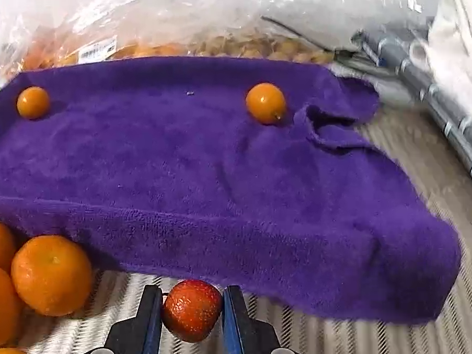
How about the small red-orange fruit near 192,310, does it exceed 0.038 m across? Return a boolean. Answer: false
I'm trying to figure out if the small red-orange fruit near 192,310 or the purple towel near 186,182 is closer to the camera. Which? Answer: small red-orange fruit
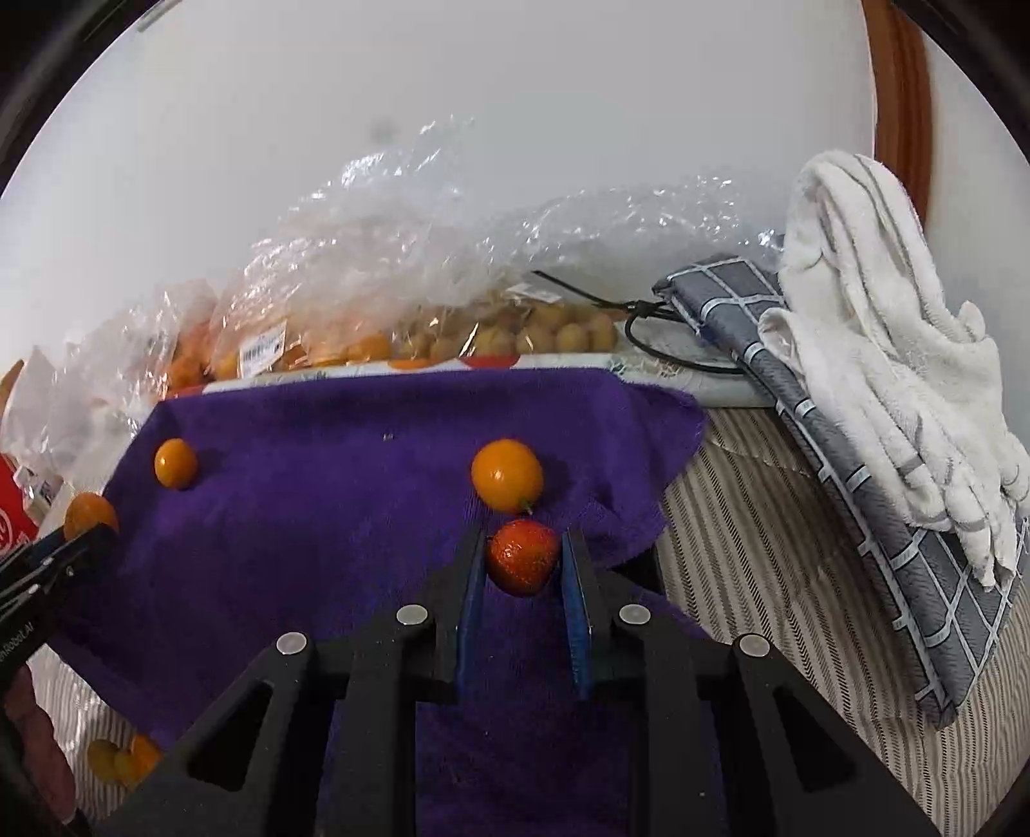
How about the small reddish fruit near 522,557, does it exceed 0.01 m across? Return a boolean. Answer: true
